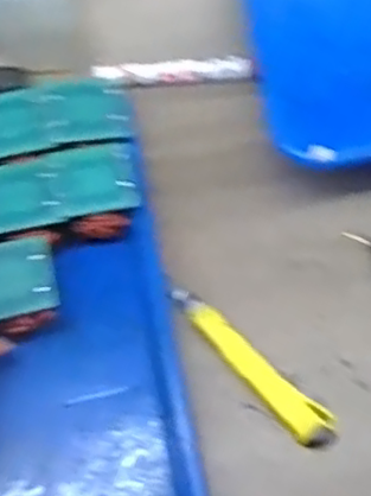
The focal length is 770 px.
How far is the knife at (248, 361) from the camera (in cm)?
46.7
